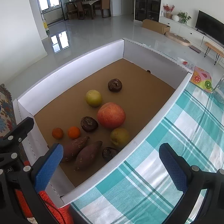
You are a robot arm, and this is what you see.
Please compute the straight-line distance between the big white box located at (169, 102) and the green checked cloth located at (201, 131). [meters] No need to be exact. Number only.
0.20
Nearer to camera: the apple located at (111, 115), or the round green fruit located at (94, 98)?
apple
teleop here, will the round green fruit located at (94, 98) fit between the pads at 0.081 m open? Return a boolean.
true
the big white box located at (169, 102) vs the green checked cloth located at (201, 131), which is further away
green checked cloth
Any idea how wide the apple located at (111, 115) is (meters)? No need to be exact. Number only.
0.06
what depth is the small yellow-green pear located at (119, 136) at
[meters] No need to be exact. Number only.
0.25
